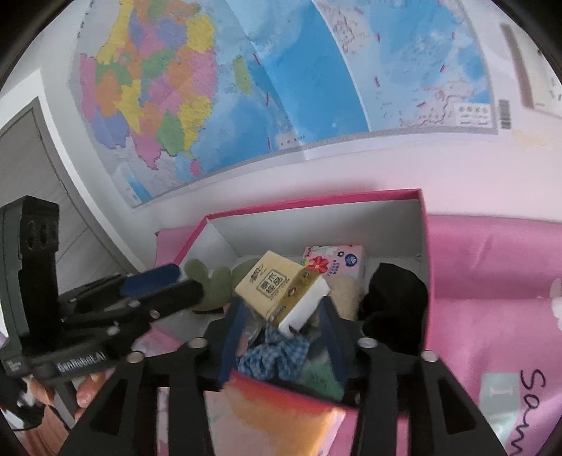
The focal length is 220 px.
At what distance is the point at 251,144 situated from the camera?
0.24 m

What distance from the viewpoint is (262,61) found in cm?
15.7

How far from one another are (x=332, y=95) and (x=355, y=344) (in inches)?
7.85

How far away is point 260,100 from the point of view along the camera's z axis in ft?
0.64

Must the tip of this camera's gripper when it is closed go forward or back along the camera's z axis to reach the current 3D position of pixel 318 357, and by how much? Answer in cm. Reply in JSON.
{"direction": "forward", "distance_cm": 2.4}

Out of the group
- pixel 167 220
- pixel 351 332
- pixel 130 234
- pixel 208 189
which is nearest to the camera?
pixel 351 332

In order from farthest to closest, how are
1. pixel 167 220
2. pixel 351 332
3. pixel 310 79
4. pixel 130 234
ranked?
1. pixel 130 234
2. pixel 167 220
3. pixel 310 79
4. pixel 351 332

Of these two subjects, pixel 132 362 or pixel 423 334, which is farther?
pixel 423 334

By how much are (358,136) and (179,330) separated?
30.1 cm

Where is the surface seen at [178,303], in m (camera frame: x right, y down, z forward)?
(-0.068, 0.037, 0.128)

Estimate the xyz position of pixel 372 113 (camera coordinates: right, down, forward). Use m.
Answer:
(0.082, -0.122, 0.157)

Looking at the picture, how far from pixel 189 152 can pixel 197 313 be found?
0.808 ft

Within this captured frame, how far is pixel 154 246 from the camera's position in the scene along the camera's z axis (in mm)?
797

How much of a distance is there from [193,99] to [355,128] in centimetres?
20.9

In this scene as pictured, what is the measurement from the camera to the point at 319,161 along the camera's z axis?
0.737 ft

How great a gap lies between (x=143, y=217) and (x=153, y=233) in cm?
8.3

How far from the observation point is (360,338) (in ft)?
0.26

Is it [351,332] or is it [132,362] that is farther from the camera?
[351,332]

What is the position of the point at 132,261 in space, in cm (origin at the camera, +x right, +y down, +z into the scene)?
(-101.1, 9.9, 121.3)

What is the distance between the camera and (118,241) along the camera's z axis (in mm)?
1128

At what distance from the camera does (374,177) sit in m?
0.21

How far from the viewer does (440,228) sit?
0.18 m

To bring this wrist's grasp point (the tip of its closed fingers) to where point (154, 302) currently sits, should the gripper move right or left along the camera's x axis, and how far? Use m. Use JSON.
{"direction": "left", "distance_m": 0.080}

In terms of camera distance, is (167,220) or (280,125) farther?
(167,220)

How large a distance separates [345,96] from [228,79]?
132 millimetres

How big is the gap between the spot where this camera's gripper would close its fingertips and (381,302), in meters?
0.07

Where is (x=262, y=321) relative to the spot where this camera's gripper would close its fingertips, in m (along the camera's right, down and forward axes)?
(-0.021, 0.036, 0.074)
